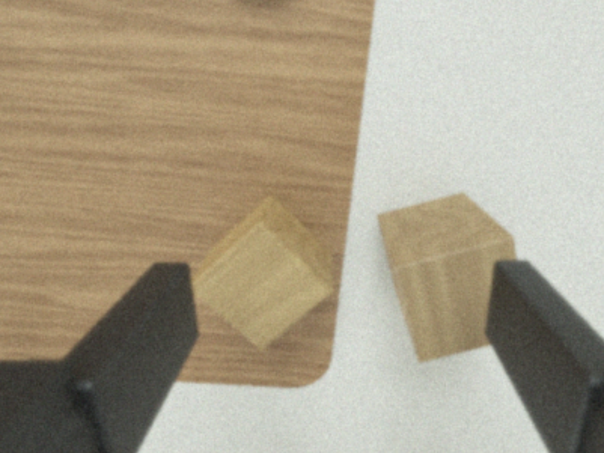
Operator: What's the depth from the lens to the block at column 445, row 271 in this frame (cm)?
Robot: 11.7 centimetres.
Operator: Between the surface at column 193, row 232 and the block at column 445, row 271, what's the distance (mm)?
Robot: 95 millimetres.
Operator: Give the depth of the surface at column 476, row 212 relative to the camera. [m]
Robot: 0.135 metres.
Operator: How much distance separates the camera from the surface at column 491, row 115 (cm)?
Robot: 14.6 centimetres.
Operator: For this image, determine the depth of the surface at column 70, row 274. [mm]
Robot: 175 millimetres.
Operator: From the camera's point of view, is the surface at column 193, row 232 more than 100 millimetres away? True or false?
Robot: True.
